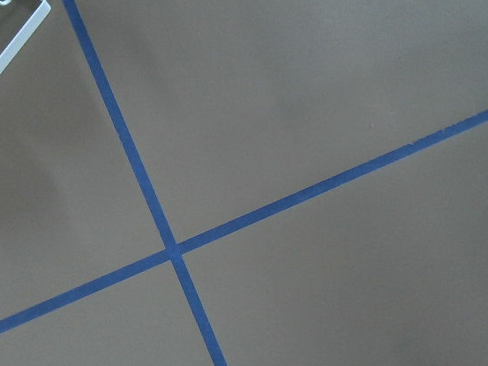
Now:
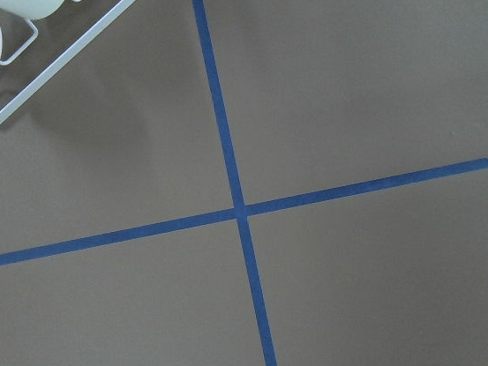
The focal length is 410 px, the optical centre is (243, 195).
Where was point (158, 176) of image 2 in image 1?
[77, 233]
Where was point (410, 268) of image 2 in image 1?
[360, 271]
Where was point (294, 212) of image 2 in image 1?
[230, 240]
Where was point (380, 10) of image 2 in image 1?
[274, 17]
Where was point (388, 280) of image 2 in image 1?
[340, 288]
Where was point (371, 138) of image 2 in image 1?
[293, 148]
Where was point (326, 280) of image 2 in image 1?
[278, 303]
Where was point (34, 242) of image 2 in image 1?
out of view
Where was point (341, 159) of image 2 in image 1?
[266, 174]
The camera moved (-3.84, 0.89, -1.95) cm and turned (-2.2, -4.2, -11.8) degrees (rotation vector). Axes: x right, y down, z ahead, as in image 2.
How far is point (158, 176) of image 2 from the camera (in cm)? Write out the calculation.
Match in image 1: (77, 233)
Lens distortion: small
With the camera's turn undone = (77, 233) rotated by (2.2, 4.2, 11.8) degrees = (109, 186)
Parallax in x = 109 − 158 = -49 px
Pixels from centre = 109 − 243 = -134 px
Depth = (focal length × move right − pixels from centre × move ahead) / parallax = (410 × (-3.84) − (-134) × (-1.95)) / (-49) = (-1574.4 − 261.3) / (-49) = -1835.7 / (-49) = 37.5 cm
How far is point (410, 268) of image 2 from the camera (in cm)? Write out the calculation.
Match in image 1: (360, 271)
Lens distortion: small
With the camera's turn undone = (360, 271) rotated by (2.2, 4.2, 11.8) degrees = (375, 282)
Parallax in x = 375 − 410 = -35 px
Pixels from centre = 375 − 243 = 132 px
Depth = (focal length × move right − pixels from centre × move ahead) / parallax = (410 × (-3.84) − 132 × (-1.95)) / (-35) = (-1574.4 − (-257.4)) / (-35) = -1317 / (-35) = 37.6 cm
